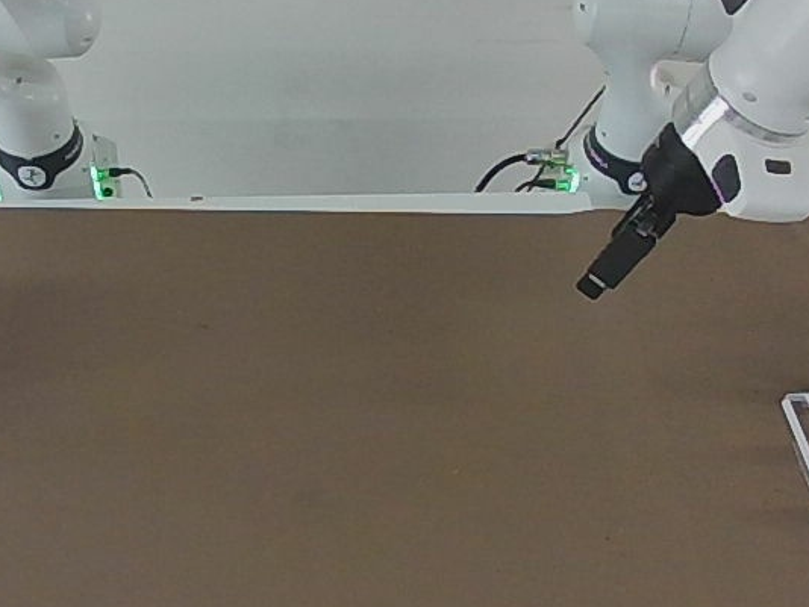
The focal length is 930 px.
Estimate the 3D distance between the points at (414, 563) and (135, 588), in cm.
28.1
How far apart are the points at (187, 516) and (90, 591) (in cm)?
12.2
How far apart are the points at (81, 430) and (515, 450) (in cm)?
48.4
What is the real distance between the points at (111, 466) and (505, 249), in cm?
57.4
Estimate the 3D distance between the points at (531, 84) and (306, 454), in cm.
114.2
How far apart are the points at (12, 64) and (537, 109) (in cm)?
109.9
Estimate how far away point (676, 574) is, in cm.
94.4
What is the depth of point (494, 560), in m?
0.952
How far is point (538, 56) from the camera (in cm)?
178.2
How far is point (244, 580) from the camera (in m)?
0.938
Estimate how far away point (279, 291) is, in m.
1.163
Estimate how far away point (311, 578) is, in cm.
94.1
